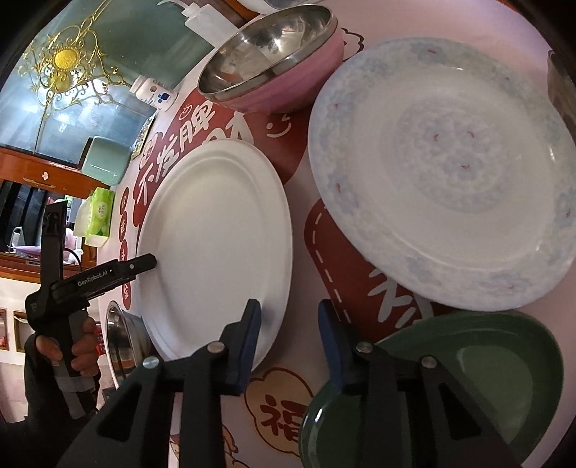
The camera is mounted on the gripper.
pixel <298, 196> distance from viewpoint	14.9 cm
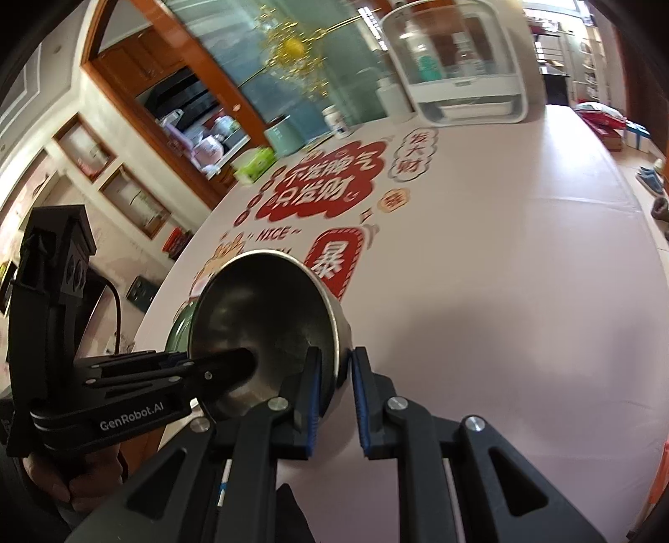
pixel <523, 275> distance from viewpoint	21.4 cm
